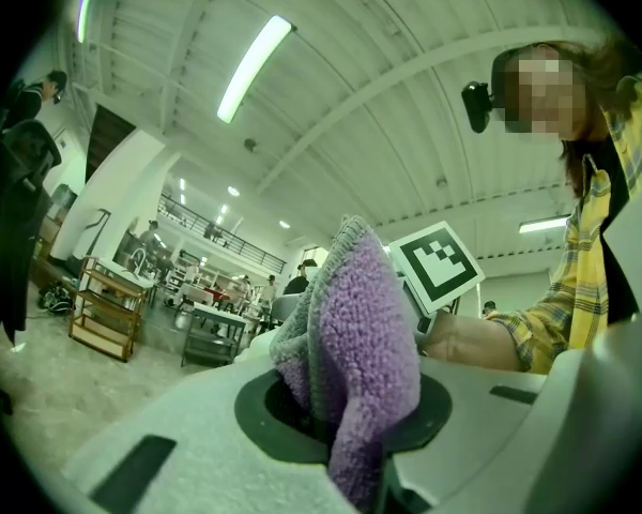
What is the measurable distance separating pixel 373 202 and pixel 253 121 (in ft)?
6.928

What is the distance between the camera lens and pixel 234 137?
1.954 metres

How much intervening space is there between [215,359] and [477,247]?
5.005 metres

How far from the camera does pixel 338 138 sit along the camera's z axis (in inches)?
66.97

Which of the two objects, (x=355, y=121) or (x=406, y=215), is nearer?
(x=355, y=121)

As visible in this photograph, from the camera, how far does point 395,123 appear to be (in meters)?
1.331

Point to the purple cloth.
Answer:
(361, 333)

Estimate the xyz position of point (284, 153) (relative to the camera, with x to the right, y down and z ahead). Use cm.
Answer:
(-54.2, -147.0, 209.6)

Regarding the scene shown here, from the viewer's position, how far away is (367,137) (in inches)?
62.30

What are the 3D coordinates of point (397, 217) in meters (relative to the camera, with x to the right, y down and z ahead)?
(1.330, -0.699, 2.631)

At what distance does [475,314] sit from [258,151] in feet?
17.274

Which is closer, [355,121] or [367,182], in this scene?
[355,121]

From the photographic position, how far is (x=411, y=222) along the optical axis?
2.512 meters

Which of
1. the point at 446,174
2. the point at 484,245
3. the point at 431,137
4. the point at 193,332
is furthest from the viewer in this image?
the point at 484,245

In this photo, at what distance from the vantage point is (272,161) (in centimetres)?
225.6

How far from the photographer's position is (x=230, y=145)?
2.083 m

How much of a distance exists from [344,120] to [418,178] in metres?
1.189

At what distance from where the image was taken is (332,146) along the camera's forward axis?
1820mm
